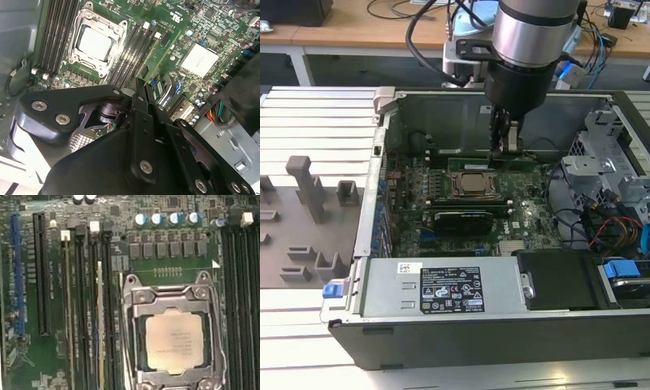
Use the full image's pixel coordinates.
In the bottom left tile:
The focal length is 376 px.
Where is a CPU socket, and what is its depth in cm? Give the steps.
Location: (169, 340)
Opposite edges: (121, 343), (220, 336)
Apparent size = √((220 - 121)² + (343 - 336)²) = 99 px
True size ≈ 7.6 cm
Distance = focal length · true size / apparent size = 376 · 7.6 / 99 = 28.9 cm
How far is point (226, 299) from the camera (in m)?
0.289
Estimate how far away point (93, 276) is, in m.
0.281
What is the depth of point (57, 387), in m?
0.282
